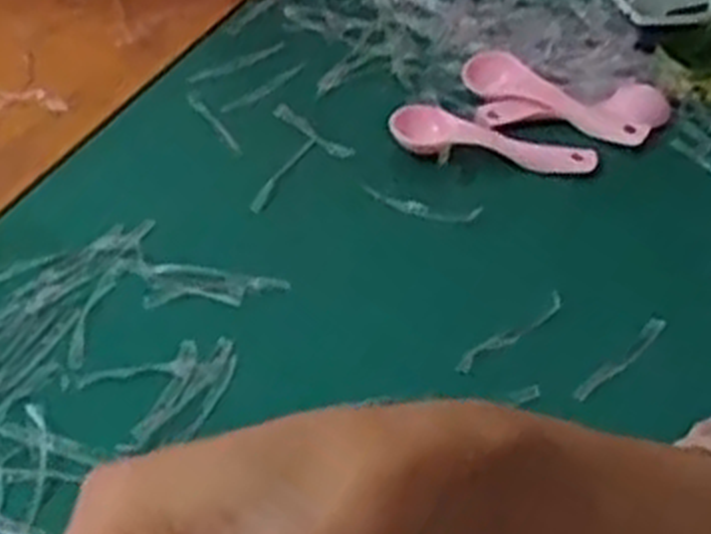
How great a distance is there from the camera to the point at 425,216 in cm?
59.8

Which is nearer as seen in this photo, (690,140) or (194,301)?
(194,301)

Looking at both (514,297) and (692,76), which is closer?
(514,297)

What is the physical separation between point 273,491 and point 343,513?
0.054 ft

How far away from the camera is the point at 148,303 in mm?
540

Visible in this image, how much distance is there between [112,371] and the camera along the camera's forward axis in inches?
19.93

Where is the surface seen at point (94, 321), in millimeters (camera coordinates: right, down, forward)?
(-116, 24, 526)

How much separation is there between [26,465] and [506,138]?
0.308 metres

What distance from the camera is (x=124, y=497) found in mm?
261

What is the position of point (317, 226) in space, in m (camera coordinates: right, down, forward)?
(-0.020, -0.022, 0.634)

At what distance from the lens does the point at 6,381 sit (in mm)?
501

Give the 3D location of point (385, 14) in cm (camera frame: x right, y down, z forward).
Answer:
(1.9, -15.9, 74.3)

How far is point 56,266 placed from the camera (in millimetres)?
558

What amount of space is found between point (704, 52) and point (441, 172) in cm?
18.4

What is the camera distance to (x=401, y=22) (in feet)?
2.423

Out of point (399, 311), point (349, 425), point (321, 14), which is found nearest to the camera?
point (349, 425)

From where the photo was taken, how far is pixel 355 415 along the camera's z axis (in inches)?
10.96

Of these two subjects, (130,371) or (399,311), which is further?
(399,311)

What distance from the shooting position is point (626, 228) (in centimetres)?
59.3

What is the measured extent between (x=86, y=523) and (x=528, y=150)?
421mm

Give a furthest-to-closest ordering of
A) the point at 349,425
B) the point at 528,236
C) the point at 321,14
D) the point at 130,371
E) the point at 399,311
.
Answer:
1. the point at 321,14
2. the point at 399,311
3. the point at 528,236
4. the point at 130,371
5. the point at 349,425

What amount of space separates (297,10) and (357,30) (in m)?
0.041

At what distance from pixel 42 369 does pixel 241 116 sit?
0.682ft
